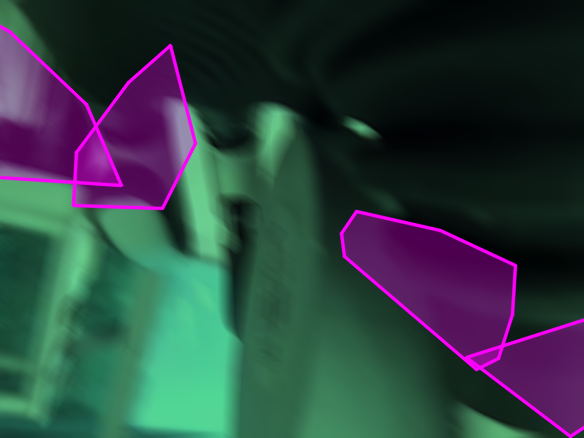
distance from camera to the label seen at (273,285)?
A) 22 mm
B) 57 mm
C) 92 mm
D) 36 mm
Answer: C
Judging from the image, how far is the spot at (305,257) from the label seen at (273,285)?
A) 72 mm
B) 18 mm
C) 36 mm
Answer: B
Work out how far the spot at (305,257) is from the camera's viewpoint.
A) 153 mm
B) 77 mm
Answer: B
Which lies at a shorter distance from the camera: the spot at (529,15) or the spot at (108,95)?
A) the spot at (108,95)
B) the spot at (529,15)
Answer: B
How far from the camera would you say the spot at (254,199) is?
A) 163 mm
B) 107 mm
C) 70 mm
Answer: A
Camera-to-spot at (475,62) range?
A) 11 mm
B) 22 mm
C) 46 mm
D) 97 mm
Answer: C
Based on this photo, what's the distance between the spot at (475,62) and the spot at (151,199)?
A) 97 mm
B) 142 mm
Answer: A
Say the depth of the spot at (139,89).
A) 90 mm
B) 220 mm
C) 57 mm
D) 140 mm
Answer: A
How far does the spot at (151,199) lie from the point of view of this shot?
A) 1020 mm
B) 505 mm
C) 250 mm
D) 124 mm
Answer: D
